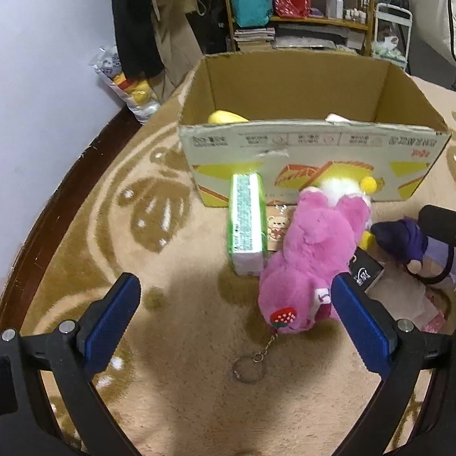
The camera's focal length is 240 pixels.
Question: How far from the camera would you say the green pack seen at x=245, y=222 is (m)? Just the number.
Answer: 0.180

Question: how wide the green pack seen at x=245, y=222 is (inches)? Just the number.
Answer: 1.2

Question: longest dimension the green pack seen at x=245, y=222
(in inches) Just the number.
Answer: 3.4

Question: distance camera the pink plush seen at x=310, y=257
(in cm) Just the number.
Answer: 15.4

